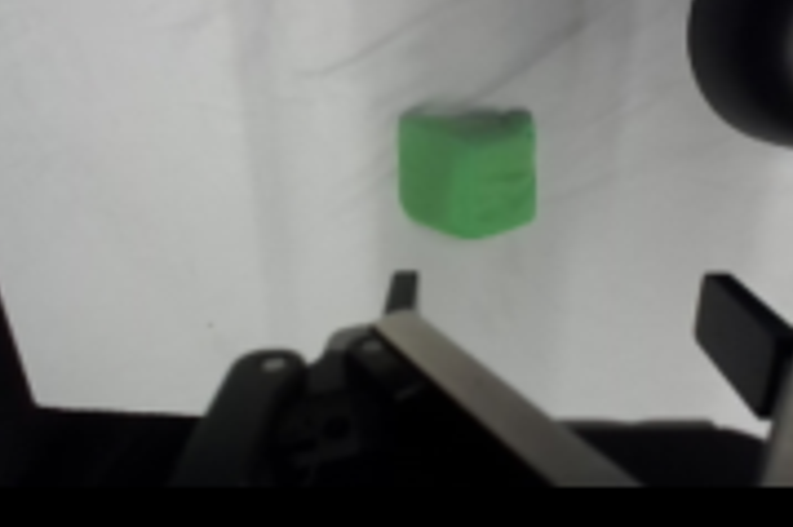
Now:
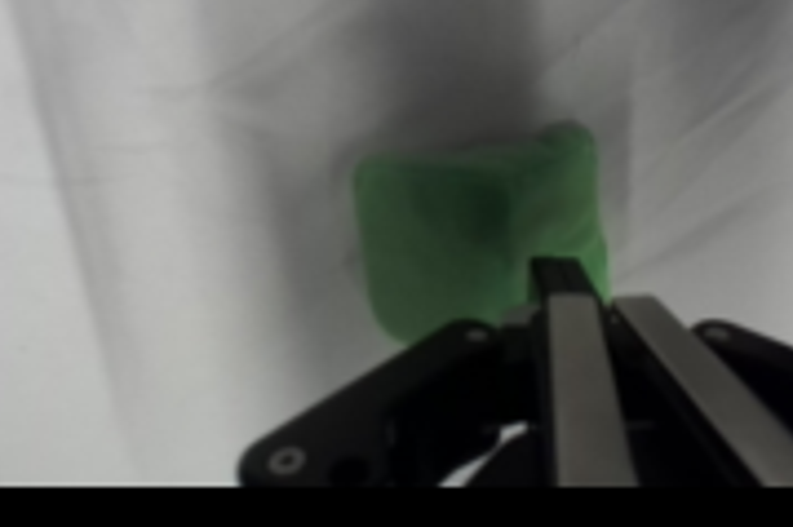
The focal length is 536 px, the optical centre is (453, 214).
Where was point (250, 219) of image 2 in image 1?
[343, 141]
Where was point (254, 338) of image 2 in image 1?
[338, 206]
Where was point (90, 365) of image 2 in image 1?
[253, 207]
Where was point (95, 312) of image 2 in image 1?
[259, 180]
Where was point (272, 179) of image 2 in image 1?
[357, 121]
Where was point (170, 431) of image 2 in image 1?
[289, 250]
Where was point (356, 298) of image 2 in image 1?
[395, 192]
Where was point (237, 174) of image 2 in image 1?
[339, 117]
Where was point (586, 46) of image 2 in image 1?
[536, 68]
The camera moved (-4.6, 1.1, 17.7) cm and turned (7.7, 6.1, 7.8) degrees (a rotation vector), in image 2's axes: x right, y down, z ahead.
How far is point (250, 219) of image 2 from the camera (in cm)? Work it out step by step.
In image 1: (343, 141)
Lens distortion: small
Corrected for the turn = (343, 141) rotated by (-7.7, -6.1, -7.8) degrees = (279, 232)
Shift in x = 279 − 250 = 29 px
Pixels from centre = 279 − 453 = -174 px
Depth = (focal length × move right − pixels from centre × move ahead) / shift = (536 × (-4.6) − (-174) × 17.7) / 29 = (-2465.6 − (-3079.8)) / 29 = 614.2 / 29 = 21.2 cm
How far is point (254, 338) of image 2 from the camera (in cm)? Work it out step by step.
In image 1: (338, 206)
Lens distortion: small
Corrected for the turn = (338, 206) rotated by (-7.7, -6.1, -7.8) degrees = (280, 299)
Shift in y = 299 − 338 = -39 px
Pixels from centre = 299 − 214 = 85 px
Depth = (focal length × move down − pixels from centre × move ahead) / shift = (536 × 1.1 − 85 × 17.7) / (-39) = (589.6 − 1504.5) / (-39) = -914.9 / (-39) = 23.5 cm
